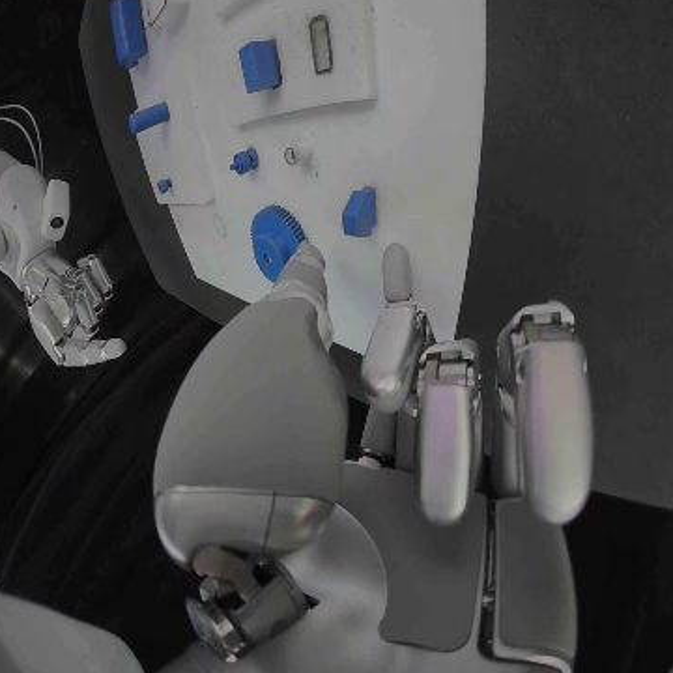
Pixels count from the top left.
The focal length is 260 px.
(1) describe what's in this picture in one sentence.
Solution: a silver and grey robot hand reaches over a white board holding several blue plastic parts, with another robot hand off to the left against a dark background.
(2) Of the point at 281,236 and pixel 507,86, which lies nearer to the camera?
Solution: Pixel 507,86.
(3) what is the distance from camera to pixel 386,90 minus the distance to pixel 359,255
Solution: -7.3 centimetres.
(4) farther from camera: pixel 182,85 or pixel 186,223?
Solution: Pixel 186,223.
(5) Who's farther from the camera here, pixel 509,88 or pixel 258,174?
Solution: Pixel 258,174.
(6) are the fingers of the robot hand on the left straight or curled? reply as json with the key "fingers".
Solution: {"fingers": "curled"}
